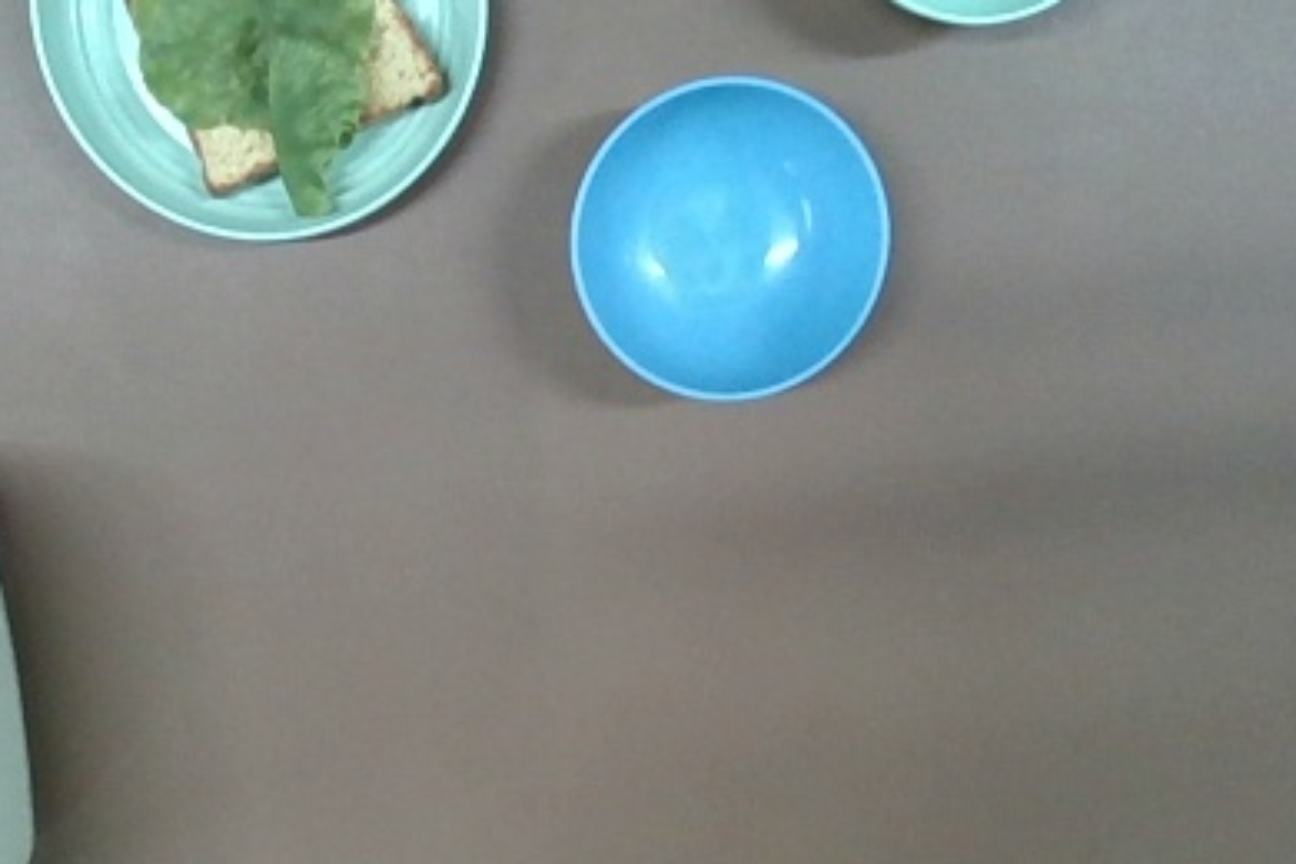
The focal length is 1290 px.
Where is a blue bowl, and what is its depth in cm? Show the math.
Location: (729, 237)
Endpoints: (569, 239), (892, 239)
Apparent size = 892 - 569 = 323 px
True size: about 13.6 cm
Distance from the camera = focal length * true size / apparent size = 1290 * 13.6 / 323 = 54.3 cm
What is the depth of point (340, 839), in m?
0.670
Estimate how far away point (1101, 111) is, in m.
0.581
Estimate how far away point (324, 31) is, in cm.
54.7
